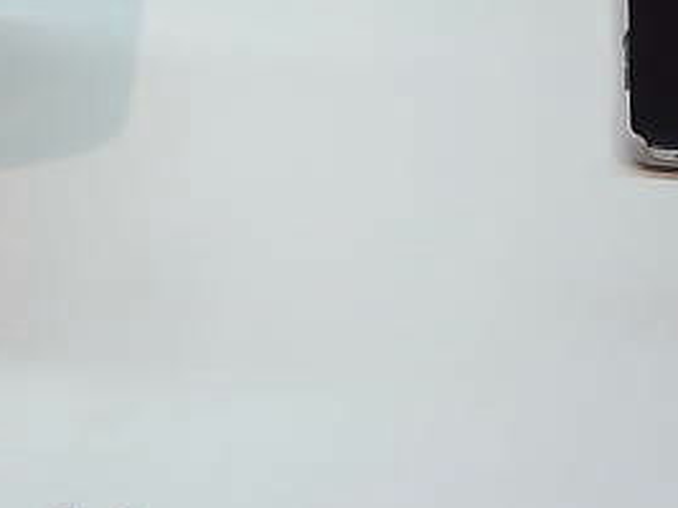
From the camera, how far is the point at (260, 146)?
42.2 cm
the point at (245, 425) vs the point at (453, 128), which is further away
The point at (453, 128)
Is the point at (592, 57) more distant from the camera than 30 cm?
Yes
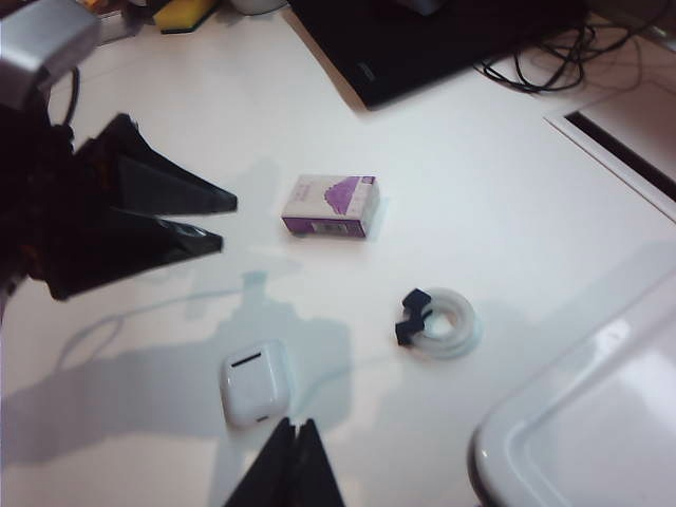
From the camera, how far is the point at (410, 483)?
28.1 cm
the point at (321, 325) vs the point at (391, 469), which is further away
The point at (321, 325)
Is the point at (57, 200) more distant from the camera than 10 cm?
Yes
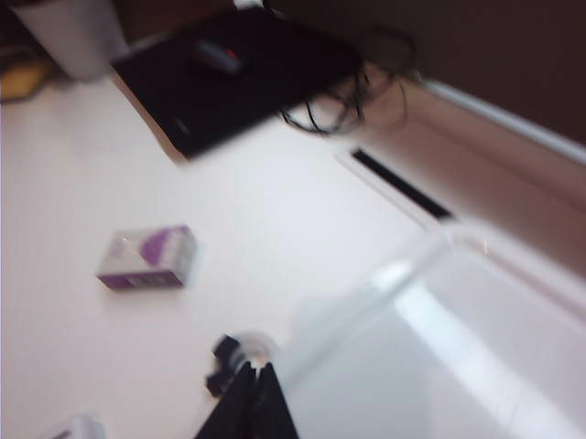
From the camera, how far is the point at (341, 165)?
45.3 cm
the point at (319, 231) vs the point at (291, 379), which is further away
The point at (319, 231)
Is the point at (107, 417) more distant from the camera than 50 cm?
No
